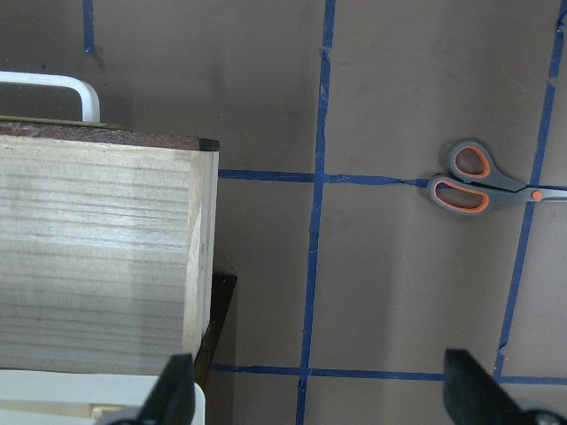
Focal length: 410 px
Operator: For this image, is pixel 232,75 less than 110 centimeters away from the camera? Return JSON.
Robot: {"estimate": true}
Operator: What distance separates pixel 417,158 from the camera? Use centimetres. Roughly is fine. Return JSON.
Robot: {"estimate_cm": 45}
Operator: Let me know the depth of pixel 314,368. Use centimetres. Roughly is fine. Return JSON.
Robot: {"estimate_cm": 51}
